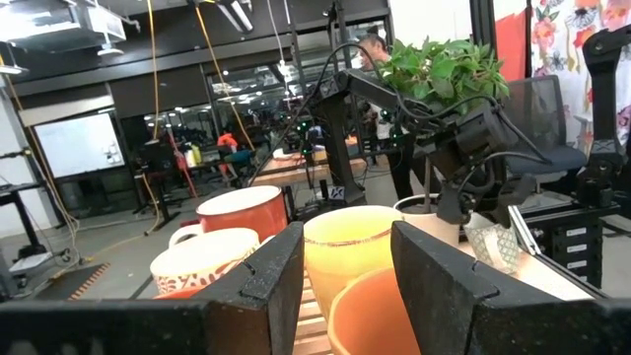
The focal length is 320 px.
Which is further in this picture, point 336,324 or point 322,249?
point 322,249

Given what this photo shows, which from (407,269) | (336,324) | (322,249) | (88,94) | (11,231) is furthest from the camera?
(88,94)

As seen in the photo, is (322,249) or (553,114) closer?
(322,249)

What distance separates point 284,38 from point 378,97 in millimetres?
4740

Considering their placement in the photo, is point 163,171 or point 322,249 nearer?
point 322,249

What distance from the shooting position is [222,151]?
4.76 metres

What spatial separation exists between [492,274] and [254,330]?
5.0 centimetres

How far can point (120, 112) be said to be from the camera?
15.652 ft

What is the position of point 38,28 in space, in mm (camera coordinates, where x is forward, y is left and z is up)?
(3607, 3192, 1742)

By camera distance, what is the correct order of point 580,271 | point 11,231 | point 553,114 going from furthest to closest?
1. point 11,231
2. point 553,114
3. point 580,271

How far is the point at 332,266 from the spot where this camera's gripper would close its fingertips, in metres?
0.14

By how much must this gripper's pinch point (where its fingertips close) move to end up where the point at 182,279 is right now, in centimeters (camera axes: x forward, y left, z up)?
(11.0, 10.4, -4.9)

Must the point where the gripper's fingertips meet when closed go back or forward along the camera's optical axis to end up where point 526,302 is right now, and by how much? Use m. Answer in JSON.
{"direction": "back", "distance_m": 0.054}

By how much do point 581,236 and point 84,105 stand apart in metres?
5.88

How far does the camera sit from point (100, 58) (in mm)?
4644

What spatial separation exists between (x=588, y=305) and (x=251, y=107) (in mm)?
5133

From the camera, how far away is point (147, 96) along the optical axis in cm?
479.0

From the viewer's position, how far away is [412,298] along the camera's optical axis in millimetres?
87

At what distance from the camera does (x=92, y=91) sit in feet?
15.45

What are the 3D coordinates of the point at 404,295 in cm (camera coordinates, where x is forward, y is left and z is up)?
(9.3, -2.5, -3.3)

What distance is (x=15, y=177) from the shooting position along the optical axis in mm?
3471

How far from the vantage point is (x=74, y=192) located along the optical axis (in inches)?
191.43

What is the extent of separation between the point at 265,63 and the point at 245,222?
4.97 m

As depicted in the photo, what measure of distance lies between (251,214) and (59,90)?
5.90 meters

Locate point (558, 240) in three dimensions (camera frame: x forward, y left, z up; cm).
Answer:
(77.4, -58.9, -14.6)

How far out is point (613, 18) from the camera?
2.23m

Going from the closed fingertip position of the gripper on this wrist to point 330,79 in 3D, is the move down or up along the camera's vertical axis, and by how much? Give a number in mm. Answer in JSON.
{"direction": "up", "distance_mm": 229}
